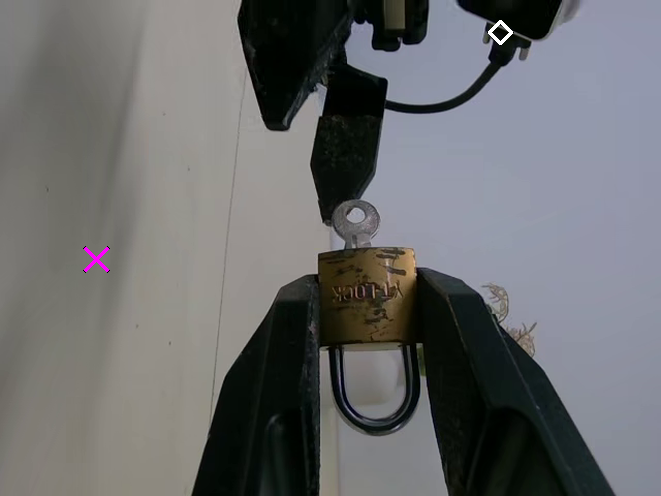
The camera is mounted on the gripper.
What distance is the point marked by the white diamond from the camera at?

16.0 centimetres

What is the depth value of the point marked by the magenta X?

18.9 centimetres

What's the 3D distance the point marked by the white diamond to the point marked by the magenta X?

20.1 centimetres

